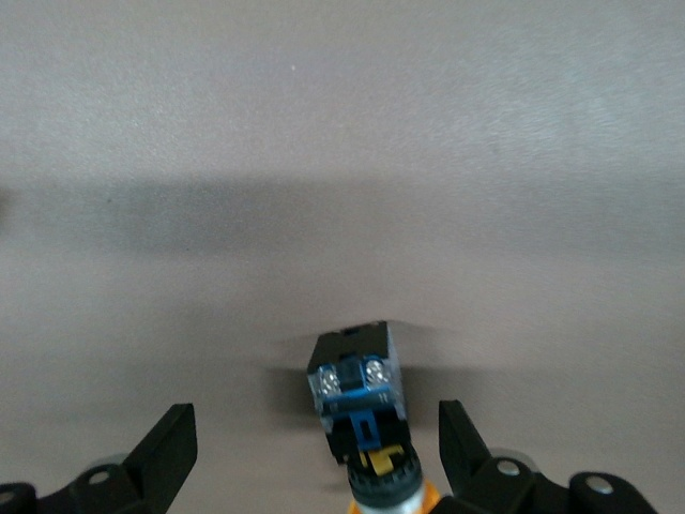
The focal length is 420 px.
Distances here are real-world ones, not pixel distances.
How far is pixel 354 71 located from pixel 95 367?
0.171 m

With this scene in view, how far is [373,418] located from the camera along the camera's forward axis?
14.0 centimetres

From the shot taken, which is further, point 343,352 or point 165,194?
point 165,194

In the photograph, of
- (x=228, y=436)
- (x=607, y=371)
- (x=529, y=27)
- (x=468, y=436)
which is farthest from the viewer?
(x=228, y=436)

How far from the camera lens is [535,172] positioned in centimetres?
15.3

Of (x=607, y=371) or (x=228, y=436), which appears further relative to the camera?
(x=228, y=436)

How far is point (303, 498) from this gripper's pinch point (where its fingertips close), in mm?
60

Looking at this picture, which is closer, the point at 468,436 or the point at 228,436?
the point at 468,436

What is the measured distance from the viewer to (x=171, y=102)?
0.524 feet

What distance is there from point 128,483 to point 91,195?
11.9 cm

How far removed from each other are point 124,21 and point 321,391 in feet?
0.508

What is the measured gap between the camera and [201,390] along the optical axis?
0.185 metres

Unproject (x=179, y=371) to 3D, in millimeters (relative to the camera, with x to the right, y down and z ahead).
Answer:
(-74, 50, 184)

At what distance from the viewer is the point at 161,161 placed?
0.541 ft

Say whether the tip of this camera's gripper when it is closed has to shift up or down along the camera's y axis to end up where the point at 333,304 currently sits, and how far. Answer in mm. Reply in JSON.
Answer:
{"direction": "up", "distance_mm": 41}

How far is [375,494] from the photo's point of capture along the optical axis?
0.487 feet

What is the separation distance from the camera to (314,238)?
0.166m

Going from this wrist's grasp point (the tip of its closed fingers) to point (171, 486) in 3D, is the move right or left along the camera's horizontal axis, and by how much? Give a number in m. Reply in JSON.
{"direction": "left", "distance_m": 0.043}

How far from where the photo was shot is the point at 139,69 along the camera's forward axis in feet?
0.518

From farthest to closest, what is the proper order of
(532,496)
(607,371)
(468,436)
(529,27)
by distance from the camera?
(607,371)
(529,27)
(468,436)
(532,496)

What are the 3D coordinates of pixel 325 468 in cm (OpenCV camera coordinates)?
(-0.9, 9.5, 18.7)

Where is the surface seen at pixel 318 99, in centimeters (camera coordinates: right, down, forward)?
(-1.0, -6.0, 15.5)

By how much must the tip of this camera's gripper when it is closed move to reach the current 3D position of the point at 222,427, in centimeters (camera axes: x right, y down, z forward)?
(-4.5, 1.7, 2.4)

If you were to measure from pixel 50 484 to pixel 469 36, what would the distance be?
0.275 meters

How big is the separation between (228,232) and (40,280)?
0.090 metres

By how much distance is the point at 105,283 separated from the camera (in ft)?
0.585
